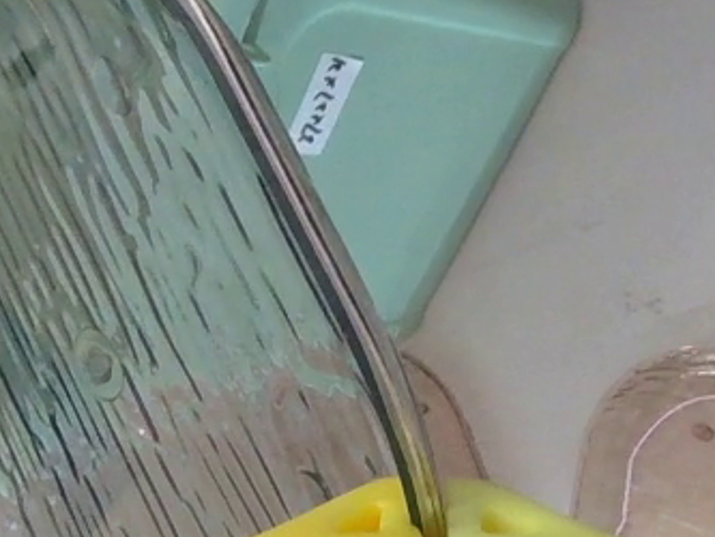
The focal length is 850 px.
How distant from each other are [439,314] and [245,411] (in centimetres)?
30.3

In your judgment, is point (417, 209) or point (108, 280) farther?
point (417, 209)

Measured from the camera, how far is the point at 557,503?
14.43 inches

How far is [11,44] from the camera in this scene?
12.6cm

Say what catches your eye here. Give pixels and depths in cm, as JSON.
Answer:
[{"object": "bin", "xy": [370, 28], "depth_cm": 27.7}]

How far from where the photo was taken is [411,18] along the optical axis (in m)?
0.285

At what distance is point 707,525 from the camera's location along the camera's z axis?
1.046 ft

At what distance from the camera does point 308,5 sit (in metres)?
0.255

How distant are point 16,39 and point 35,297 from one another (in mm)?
41

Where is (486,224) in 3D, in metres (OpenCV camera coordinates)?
(0.062, -0.021, 0.399)

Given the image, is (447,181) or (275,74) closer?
(275,74)

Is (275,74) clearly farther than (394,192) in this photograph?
No

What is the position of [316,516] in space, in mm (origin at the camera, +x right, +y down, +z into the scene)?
(-4, 24, 83)

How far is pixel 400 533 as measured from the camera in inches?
3.12

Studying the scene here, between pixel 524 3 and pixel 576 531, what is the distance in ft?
0.916

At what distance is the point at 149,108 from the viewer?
0.375 feet

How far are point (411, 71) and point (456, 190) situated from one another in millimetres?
82

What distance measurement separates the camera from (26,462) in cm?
15.2
